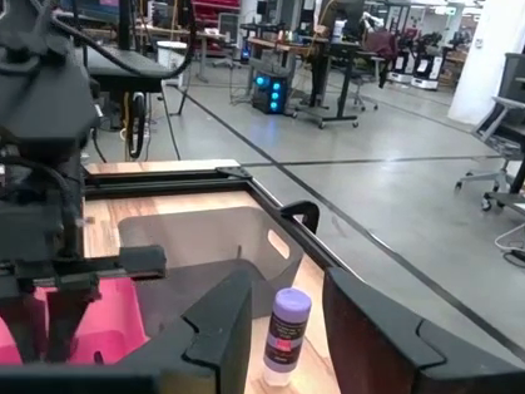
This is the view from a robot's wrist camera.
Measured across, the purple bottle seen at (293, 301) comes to 0.032 m.
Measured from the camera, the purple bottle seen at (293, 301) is 0.361 m away.
